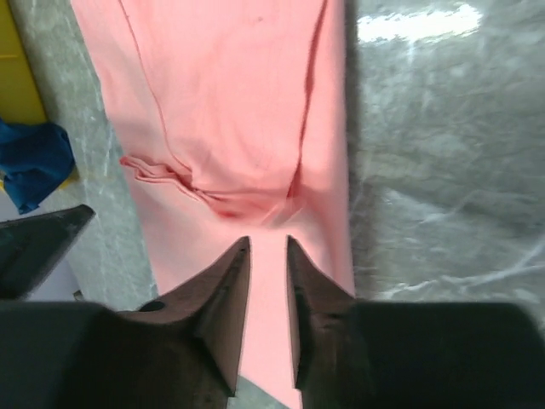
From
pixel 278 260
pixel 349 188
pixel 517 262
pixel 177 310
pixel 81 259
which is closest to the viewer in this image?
pixel 177 310

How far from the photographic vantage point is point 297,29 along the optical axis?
0.151 m

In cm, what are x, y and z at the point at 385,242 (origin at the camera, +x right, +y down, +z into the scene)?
(5.7, 2.1, 17.8)

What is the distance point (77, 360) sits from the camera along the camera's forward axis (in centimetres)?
3.4

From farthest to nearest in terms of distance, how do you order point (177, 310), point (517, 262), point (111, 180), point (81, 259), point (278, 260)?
point (81, 259), point (111, 180), point (278, 260), point (517, 262), point (177, 310)

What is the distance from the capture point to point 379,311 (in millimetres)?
34

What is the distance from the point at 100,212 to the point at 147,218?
0.156 m

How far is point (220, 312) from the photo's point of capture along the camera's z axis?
8.8cm

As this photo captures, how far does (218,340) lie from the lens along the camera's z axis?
8.7 cm

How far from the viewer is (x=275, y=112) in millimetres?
180

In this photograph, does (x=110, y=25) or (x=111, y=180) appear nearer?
(x=110, y=25)

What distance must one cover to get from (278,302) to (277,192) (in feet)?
0.293

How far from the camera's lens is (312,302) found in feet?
0.251

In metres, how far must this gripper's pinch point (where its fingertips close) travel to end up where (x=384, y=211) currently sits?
0.065

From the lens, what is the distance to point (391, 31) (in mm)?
136

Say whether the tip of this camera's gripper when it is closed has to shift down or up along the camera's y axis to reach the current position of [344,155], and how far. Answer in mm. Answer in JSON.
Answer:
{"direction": "up", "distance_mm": 42}

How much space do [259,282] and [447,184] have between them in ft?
0.484

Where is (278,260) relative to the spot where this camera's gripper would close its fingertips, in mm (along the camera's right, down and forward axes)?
(5, 20, 75)

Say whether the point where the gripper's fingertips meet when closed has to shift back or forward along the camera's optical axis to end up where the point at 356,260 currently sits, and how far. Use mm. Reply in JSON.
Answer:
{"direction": "forward", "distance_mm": 46}

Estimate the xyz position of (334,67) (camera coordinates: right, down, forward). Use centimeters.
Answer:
(2.5, -6.1, 15.0)

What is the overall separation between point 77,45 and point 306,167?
26.7 cm

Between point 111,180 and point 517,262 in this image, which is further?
point 111,180

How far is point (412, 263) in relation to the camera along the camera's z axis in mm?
173

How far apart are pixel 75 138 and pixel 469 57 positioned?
413mm

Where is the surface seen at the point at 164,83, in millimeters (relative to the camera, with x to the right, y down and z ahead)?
(-80, -83, 232)

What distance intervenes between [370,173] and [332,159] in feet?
0.067

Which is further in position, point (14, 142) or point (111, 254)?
point (111, 254)
